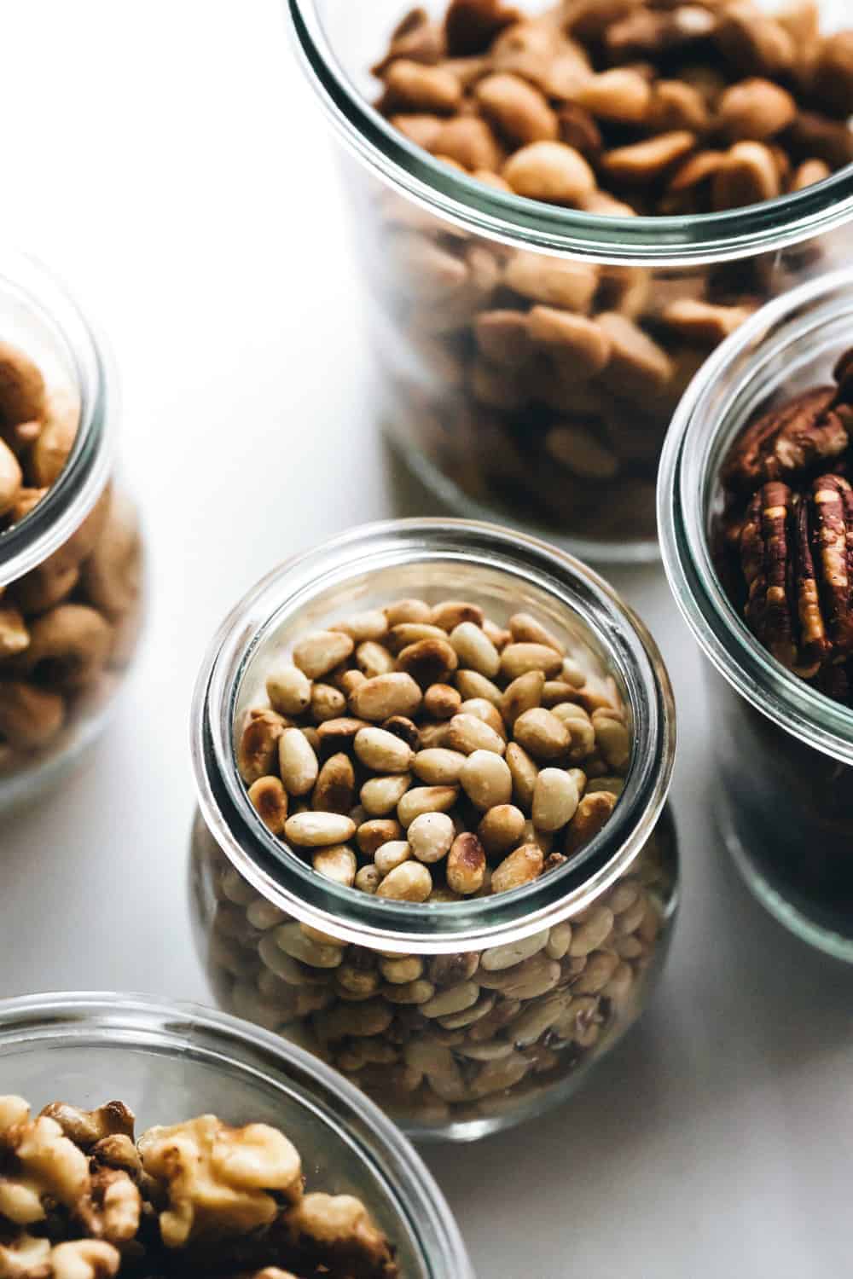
The z-distance from the camera to the pecan half at pixel [770, 570] is sixteen inches.
Comparing the spot at [225, 268] and the jar of mixed nut at pixel [438, 816], the smaller distance from the camera belongs to the jar of mixed nut at pixel [438, 816].
The depth of the spot at [36, 914] is seventeen inches.
Between the walnut half at pixel [219, 1177] and the spot at [545, 230], the one that lies farther from the camera is the spot at [545, 230].
distance from the spot at [225, 268] to the walnut half at pixel [219, 1177] is roughly nine inches
Measured in 3D, the distance from the spot at [583, 758] to the jar of mixed nut at pixel [438, 816] is one inch.
